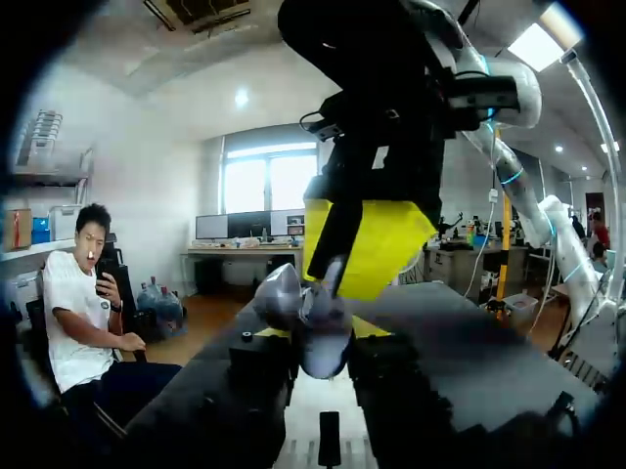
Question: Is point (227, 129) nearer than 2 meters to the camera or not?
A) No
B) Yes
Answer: A) No

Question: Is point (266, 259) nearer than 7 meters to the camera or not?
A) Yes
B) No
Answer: A) Yes

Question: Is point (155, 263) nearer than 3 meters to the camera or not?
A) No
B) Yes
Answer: B) Yes

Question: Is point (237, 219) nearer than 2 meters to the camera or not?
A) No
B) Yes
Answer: A) No

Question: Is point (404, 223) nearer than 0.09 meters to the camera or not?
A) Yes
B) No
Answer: A) Yes

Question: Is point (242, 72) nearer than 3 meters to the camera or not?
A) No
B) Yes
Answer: B) Yes

